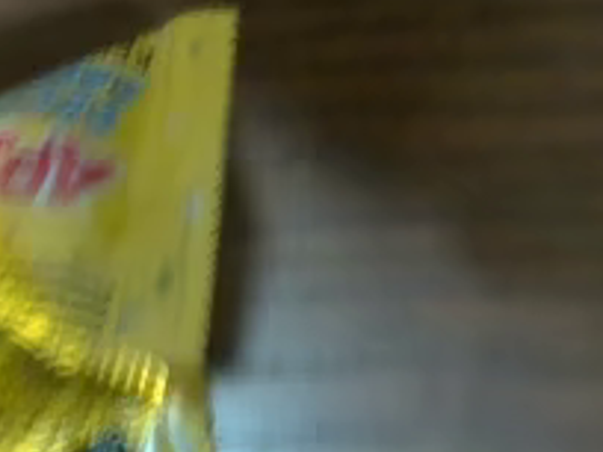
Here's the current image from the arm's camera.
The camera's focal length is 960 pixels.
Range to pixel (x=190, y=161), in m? approx. 0.115m
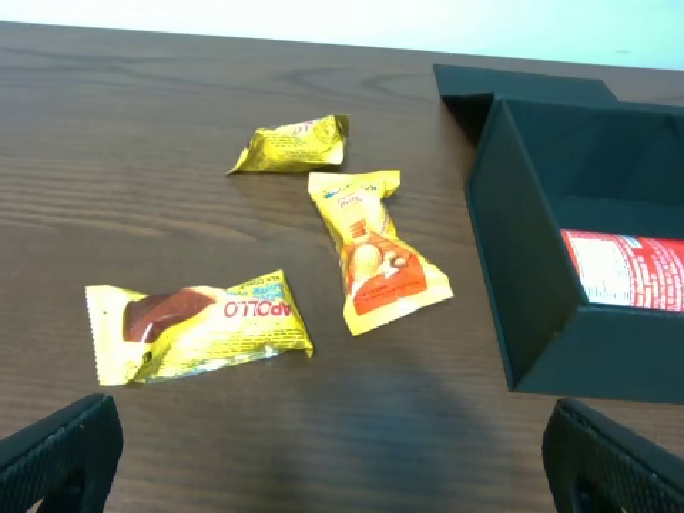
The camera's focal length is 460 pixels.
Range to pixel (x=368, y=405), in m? approx. 0.240m
